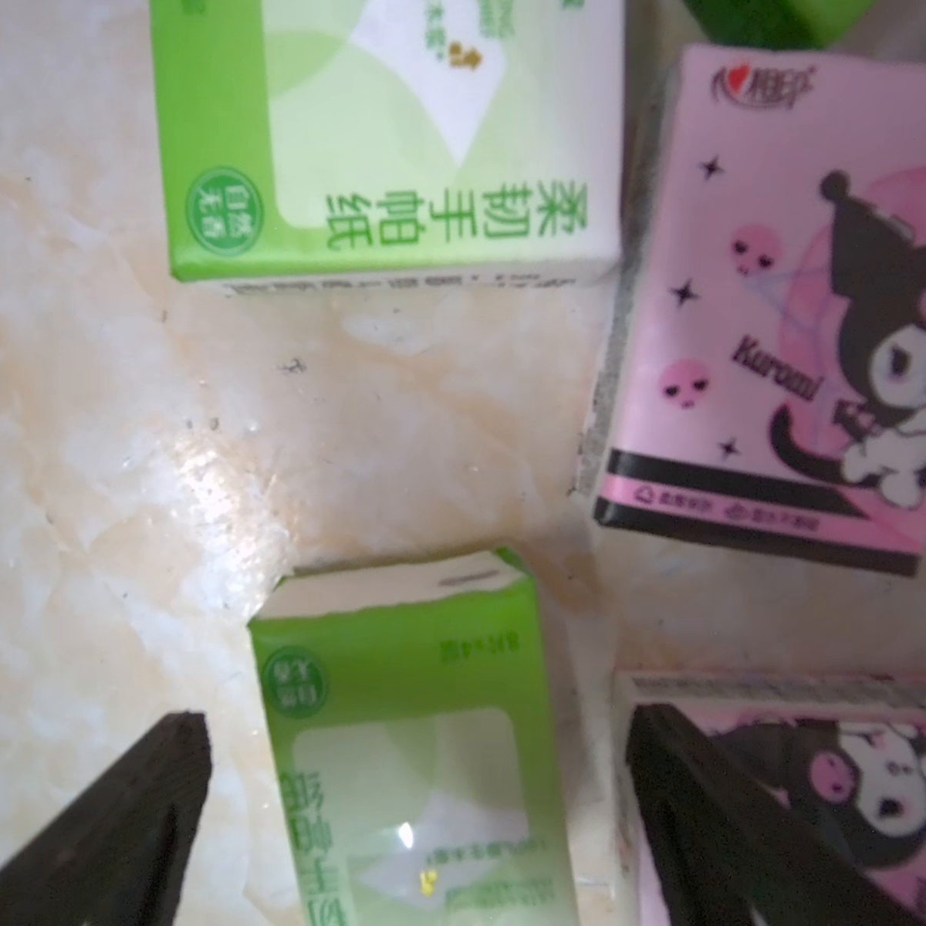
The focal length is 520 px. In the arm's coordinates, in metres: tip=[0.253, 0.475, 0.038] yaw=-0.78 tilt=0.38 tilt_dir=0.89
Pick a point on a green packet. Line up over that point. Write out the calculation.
Green packet: pixel (411, 770)
Spot straight below the gripper: (410, 755)
Error right in the picture ≈ 0.000 m
Error up in the picture ≈ 0.000 m
Picture right, in the arm's axes = (cos(yaw), sin(yaw)) = (cos(-0.78), sin(-0.78)) = (0.711, -0.703)
Picture up, in the arm's axes = (-sin(yaw), cos(yaw)) = (0.703, 0.711)
Move = error right * picture right + error up * picture up = 0.000 * (0.711, -0.703) + 0.000 * (0.703, 0.711) = (0.000, 0.000) m
New position = tip + move = (0.253, 0.475) + (0.000, 0.000) = (0.253, 0.475) m
Length of the move = sqrt(0.000^2 + 0.000^2) = 0.000 m
Lined up to begin with (within 0.02 m)? 0.000 < 0.02, so yes
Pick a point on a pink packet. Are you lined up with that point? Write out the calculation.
Pink packet: pixel (867, 785)
Spot straight below the gripper: (410, 755)
Error right in the picture ≈ 0.082 m
Error up in the picture ≈ -0.003 m
Picture right, in the arm's axes = (cos(yaw), sin(yaw)) = (cos(-0.78), sin(-0.78)) = (0.711, -0.703)
Picture up, in the arm's axes = (-sin(yaw), cos(yaw)) = (0.703, 0.711)
Move = error right * picture right + error up * picture up = 0.082 * (0.711, -0.703) + (-0.003) * (0.703, 0.711) = (0.056, -0.060) m
New position = tip + move = (0.253, 0.475) + (0.056, -0.060) = (0.309, 0.415) m
Length of the move = sqrt(0.056^2 + (-0.060)^2) = 0.082 m
Lined up (within 0.02 m)? 0.082 >= 0.02, so no
